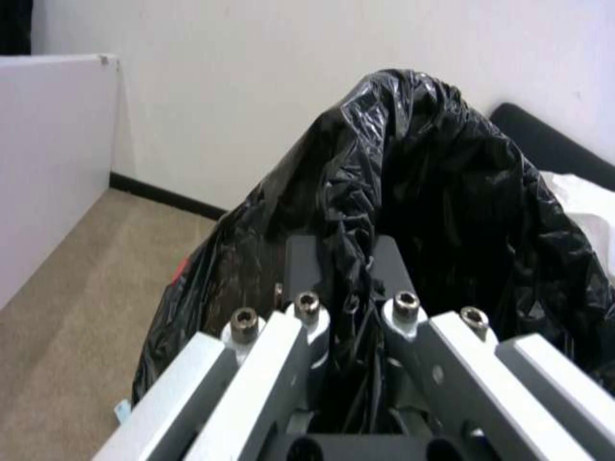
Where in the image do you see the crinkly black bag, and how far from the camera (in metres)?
448,192, 0.20 meters

